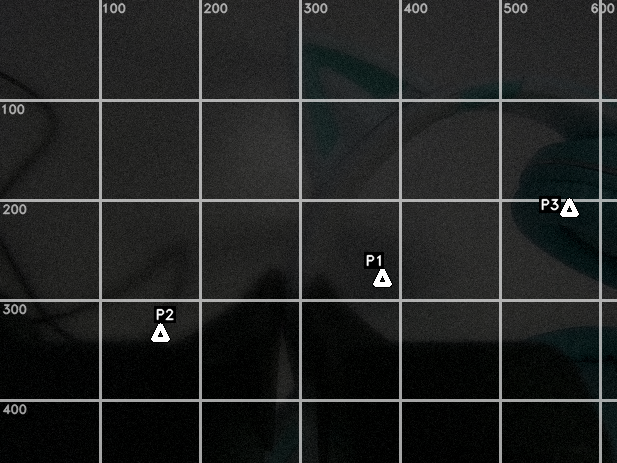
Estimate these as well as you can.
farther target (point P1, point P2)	Point P1
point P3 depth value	13.6 cm
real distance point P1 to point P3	16.7 cm
